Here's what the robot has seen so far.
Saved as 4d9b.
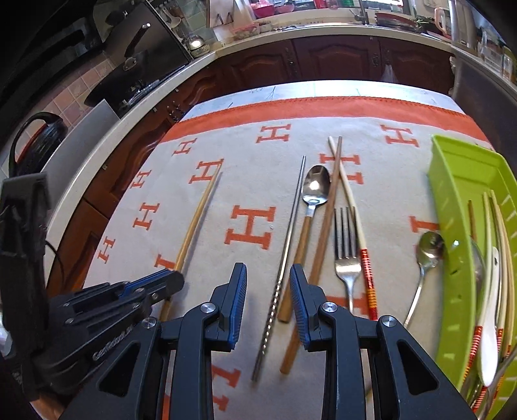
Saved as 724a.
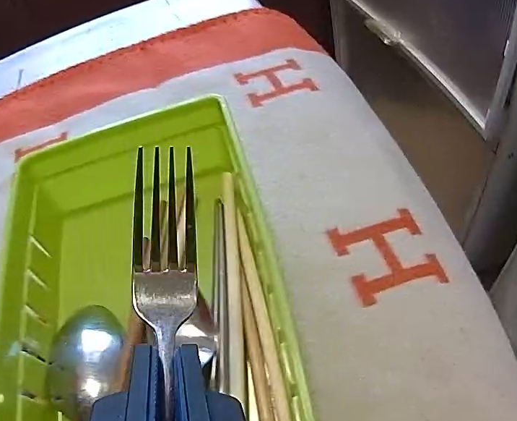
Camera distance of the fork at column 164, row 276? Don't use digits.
fourteen centimetres

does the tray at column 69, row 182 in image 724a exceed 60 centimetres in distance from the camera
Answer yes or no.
no

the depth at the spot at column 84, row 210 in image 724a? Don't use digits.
twenty-four centimetres

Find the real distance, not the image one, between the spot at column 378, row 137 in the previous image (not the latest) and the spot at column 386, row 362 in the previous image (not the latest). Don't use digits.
twenty-four centimetres

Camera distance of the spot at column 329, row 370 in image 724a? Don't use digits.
eighteen centimetres

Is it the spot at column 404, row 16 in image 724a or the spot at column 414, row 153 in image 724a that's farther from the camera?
the spot at column 414, row 153 in image 724a

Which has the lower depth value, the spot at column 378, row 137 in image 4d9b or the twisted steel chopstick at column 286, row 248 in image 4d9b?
the twisted steel chopstick at column 286, row 248 in image 4d9b

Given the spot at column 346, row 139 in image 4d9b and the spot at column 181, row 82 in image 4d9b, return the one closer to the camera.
the spot at column 346, row 139 in image 4d9b

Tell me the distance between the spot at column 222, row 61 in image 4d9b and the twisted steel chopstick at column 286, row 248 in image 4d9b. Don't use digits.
ninety-six centimetres

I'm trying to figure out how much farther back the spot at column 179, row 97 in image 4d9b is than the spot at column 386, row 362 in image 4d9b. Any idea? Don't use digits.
forty-nine centimetres

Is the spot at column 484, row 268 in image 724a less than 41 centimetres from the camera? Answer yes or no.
no

